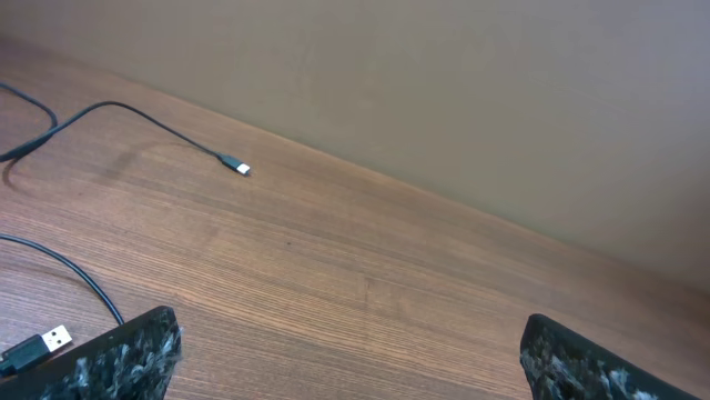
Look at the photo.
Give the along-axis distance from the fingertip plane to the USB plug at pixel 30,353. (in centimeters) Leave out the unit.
7.7
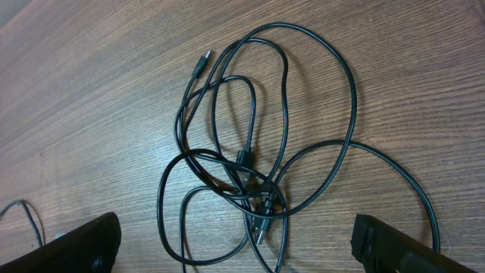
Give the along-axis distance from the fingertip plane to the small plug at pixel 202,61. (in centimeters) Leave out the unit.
16.8
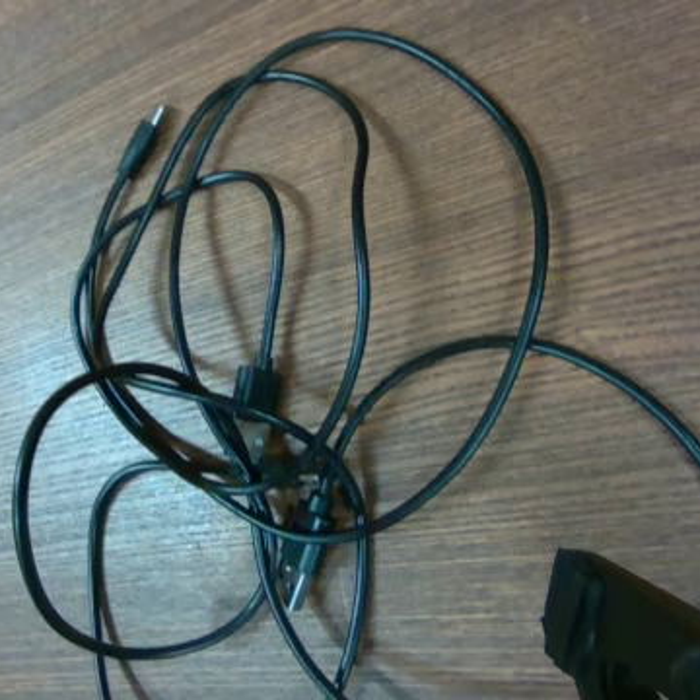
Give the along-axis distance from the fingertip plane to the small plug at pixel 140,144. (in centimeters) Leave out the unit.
16.4
